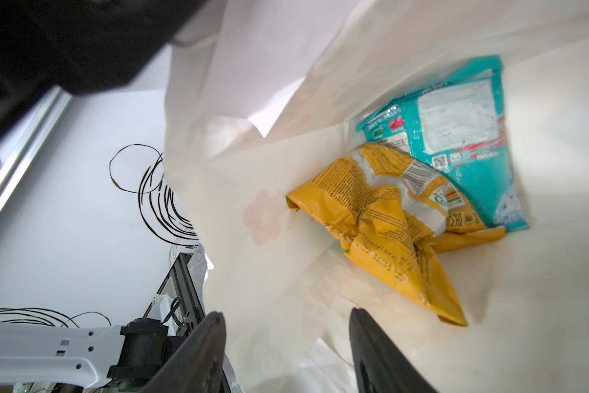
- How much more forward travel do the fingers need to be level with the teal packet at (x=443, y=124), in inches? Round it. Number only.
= 6
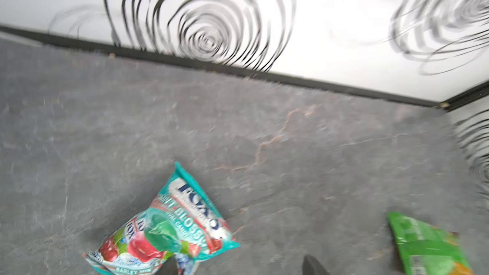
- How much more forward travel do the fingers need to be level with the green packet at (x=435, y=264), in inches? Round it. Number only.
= 7
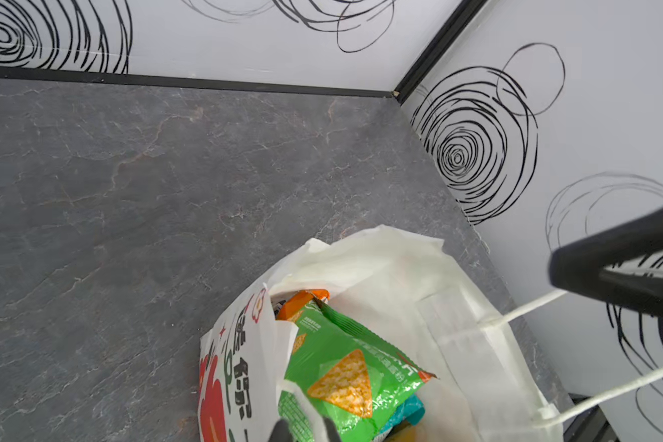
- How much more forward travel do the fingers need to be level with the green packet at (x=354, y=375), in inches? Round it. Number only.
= 4
